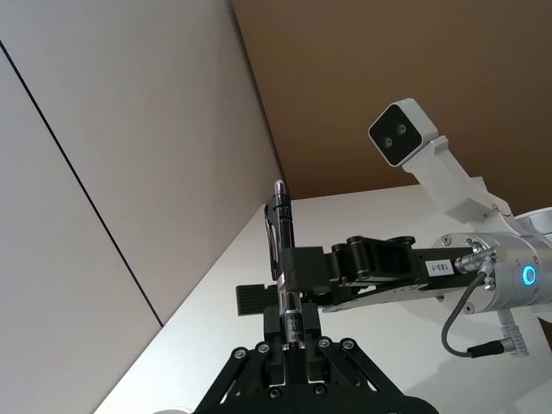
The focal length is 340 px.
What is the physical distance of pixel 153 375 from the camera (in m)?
0.454

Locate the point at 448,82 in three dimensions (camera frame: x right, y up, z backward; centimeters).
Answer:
(36.0, 25.3, -71.2)

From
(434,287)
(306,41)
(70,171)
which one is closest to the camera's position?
(434,287)

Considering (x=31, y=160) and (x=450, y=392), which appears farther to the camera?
(x=31, y=160)

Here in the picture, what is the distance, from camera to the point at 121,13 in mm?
528

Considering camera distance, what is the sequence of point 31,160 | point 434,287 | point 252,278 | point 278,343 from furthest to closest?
1. point 252,278
2. point 31,160
3. point 434,287
4. point 278,343

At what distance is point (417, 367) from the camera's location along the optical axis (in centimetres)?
35.4

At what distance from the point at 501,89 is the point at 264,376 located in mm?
770

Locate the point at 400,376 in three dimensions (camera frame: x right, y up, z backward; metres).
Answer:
(0.129, -0.182, -0.351)

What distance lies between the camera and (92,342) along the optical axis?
0.438 m

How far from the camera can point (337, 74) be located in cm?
78.6

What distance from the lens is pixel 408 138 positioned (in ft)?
0.899

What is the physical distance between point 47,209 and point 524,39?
836mm

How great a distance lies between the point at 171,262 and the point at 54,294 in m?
0.198

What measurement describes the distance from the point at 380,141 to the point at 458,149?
578 mm

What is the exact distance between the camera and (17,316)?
36.4 cm

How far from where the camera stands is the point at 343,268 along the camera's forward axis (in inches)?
5.93

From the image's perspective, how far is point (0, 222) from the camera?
14.15 inches

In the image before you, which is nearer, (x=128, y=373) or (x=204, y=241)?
(x=128, y=373)

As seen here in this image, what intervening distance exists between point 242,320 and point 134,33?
489 mm

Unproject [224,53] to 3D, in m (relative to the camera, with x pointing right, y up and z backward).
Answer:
(-0.123, 0.349, -0.794)

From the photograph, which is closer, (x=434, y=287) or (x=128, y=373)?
(x=434, y=287)

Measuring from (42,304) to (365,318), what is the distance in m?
0.389
